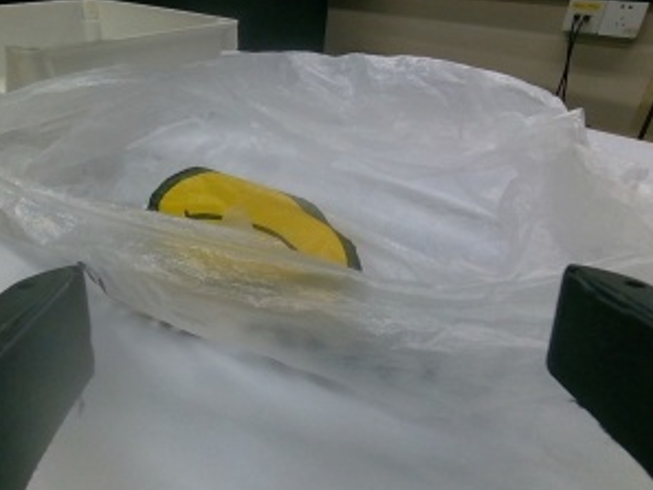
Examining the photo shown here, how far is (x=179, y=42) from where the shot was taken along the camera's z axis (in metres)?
0.39

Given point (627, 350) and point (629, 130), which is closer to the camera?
point (627, 350)

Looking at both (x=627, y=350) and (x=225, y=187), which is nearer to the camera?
(x=627, y=350)

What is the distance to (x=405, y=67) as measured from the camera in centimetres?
27.4

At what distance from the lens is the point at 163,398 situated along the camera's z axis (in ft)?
0.59

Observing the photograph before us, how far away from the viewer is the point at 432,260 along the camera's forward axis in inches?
10.25

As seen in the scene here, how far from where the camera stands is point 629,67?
1.36 metres

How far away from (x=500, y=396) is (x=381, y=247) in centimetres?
10.3

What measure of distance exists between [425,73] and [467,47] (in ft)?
4.78

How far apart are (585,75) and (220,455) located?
1567 mm

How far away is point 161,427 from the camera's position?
0.17 metres

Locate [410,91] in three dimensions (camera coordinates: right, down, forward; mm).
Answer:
(47, -88, 280)

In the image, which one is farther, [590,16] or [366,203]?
[590,16]

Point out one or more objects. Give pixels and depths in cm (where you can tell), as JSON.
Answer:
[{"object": "bag", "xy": [306, 207]}, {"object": "tray", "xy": [75, 31], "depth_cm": 57.7}]

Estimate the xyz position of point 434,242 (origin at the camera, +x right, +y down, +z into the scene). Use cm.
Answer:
(5.9, -0.1, 27.5)

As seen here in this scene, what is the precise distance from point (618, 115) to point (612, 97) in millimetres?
53

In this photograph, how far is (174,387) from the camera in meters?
0.19

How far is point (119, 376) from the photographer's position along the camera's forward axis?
0.19m
